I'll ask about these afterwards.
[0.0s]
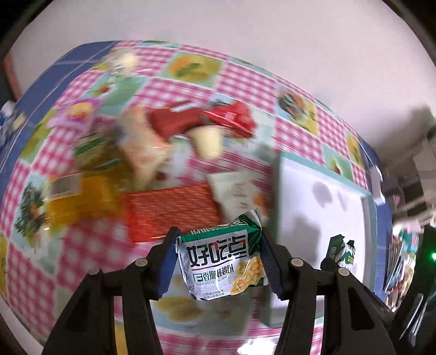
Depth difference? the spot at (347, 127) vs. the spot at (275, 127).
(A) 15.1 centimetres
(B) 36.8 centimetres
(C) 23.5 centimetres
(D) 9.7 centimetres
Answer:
D
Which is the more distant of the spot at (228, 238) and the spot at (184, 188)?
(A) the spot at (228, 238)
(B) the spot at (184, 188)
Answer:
B
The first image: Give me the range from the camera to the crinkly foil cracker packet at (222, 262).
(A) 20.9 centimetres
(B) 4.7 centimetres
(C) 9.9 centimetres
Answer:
C
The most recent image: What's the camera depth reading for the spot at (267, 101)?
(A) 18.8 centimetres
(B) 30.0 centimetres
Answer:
B
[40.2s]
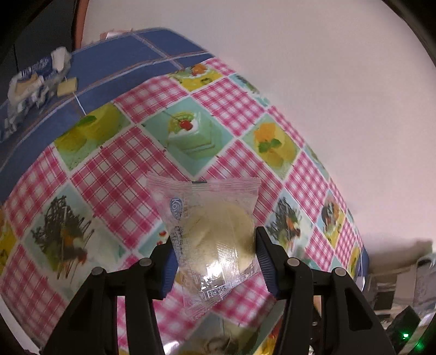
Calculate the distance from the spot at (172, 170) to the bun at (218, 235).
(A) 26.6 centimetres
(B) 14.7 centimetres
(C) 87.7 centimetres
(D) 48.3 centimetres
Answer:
B
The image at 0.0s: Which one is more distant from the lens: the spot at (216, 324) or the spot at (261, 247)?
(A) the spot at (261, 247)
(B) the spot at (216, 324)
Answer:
B
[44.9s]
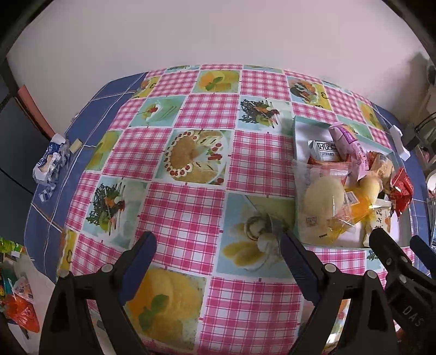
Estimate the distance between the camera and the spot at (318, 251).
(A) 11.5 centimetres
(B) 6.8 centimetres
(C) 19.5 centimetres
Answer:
C
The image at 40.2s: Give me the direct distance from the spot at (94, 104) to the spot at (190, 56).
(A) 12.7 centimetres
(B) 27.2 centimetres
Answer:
B
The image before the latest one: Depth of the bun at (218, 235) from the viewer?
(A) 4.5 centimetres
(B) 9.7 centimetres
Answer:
B
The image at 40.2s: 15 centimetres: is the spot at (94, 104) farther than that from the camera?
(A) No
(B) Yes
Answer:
B
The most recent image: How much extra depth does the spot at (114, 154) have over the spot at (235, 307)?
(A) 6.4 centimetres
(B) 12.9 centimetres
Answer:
B
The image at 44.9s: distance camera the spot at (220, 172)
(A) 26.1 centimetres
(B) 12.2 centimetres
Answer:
A
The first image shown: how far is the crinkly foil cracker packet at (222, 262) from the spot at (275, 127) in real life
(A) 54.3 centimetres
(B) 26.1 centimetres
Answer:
B
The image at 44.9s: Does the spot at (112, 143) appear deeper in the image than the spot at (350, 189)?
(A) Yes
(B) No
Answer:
A
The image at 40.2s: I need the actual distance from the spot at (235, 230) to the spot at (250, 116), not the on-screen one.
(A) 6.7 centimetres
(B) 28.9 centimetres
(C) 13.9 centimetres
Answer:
B
